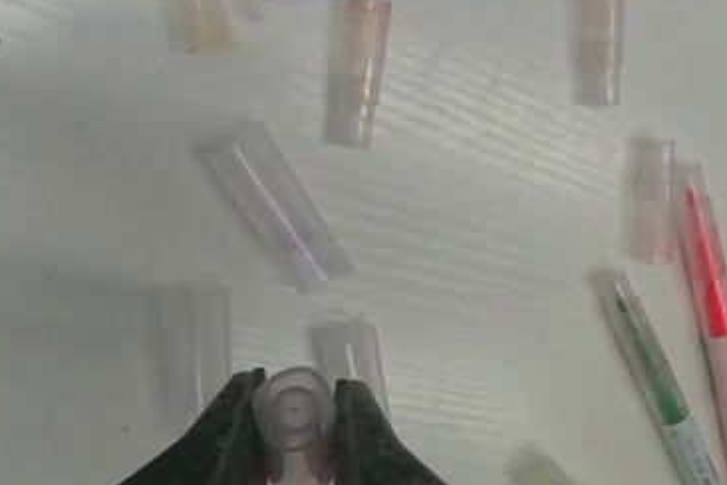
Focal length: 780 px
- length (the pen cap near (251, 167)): 4 cm
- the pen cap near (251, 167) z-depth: 18 cm
